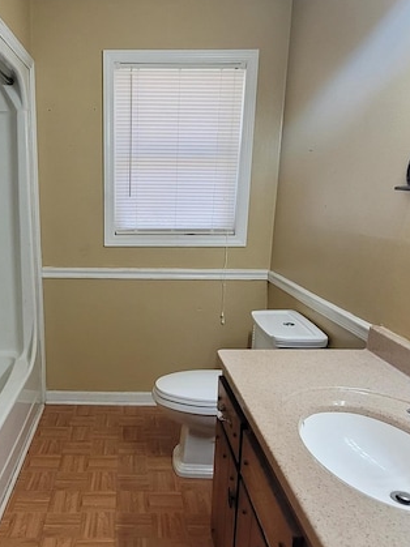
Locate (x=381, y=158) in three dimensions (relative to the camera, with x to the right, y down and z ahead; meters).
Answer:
(0.58, -0.38, 1.69)

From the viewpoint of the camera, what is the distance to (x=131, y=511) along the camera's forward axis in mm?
1874

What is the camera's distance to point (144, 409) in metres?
2.80

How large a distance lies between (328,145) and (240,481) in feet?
4.84

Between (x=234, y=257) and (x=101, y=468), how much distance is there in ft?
4.69

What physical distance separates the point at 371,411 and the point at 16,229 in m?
1.98

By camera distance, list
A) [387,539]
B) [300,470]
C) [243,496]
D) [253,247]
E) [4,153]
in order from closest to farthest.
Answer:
[387,539] → [300,470] → [243,496] → [4,153] → [253,247]

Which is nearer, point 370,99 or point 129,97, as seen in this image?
point 370,99

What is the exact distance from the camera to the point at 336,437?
3.86ft

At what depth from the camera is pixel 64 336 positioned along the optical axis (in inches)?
106

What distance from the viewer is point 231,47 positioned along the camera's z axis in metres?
2.58

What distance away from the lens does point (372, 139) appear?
1744mm

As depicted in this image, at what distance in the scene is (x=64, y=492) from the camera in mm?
1939

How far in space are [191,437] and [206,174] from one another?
150 cm

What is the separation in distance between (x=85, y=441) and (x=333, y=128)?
198cm

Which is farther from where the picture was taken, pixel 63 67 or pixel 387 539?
pixel 63 67

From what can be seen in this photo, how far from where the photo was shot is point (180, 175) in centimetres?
270

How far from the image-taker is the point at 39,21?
7.86ft

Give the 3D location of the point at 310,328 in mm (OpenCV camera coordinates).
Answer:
(437, 251, 2065)

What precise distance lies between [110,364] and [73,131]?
1.43m

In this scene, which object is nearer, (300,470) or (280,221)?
(300,470)

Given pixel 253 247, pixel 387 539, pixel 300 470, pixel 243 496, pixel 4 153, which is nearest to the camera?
pixel 387 539

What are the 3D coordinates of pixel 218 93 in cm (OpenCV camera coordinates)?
(4, -101, 265)
